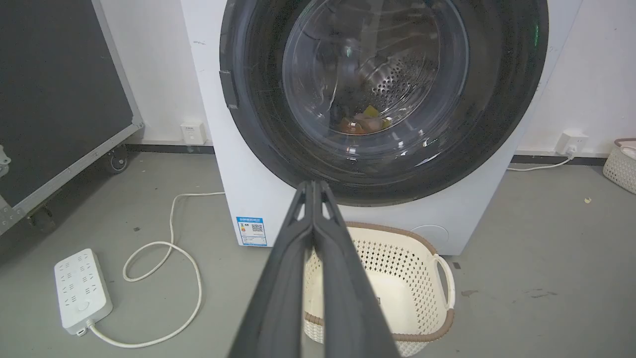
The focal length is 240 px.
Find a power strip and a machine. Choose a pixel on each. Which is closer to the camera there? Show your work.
Power strip: pixel (82, 292), depth ≈ 57.1 cm
Machine: pixel (371, 95), depth ≈ 46.1 cm
Depths: 46.1 < 57.1
Answer: machine
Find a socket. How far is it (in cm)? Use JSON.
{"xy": [573, 138], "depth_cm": 97.7}
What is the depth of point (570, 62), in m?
0.85
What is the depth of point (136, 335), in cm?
52.0
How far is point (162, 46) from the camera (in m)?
0.93
